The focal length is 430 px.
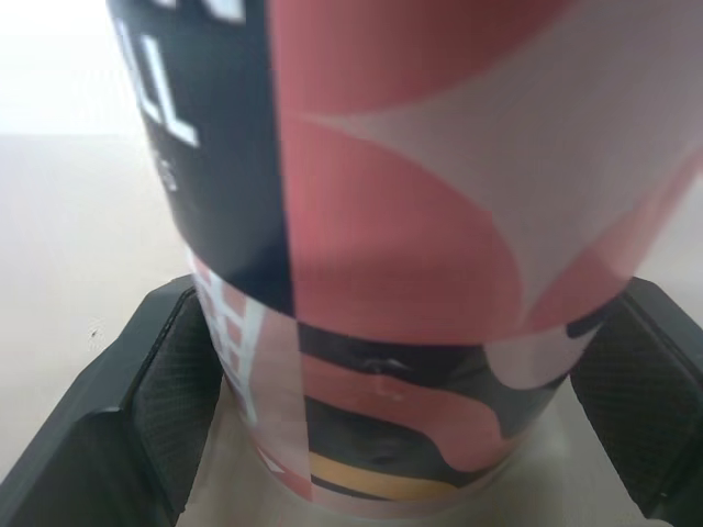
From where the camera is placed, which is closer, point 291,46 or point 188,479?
point 291,46

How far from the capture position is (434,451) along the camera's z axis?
6.0 cm

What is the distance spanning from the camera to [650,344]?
6.2 cm

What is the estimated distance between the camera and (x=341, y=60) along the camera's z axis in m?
0.034

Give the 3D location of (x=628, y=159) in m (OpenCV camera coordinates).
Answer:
(0.027, -0.010, 0.042)

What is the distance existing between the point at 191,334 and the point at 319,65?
0.050m

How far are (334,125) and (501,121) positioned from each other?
14mm

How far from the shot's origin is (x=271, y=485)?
77 mm

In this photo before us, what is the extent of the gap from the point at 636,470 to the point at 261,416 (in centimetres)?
5.7

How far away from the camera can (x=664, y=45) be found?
0.036 metres

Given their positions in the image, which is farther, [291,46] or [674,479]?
[674,479]

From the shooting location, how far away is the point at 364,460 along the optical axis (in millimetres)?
62

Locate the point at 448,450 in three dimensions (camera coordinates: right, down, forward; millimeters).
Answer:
(14, 26, 60)

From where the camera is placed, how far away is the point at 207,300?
5.8 centimetres

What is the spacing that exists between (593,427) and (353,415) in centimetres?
4.4

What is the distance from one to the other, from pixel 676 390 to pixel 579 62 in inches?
1.88

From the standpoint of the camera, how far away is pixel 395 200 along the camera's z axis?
4.0 centimetres

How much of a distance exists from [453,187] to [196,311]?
50 mm

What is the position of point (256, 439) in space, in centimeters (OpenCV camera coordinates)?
(-1.7, 3.1, 7.5)

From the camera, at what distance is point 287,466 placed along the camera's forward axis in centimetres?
7.1

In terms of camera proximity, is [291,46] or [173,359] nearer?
[291,46]
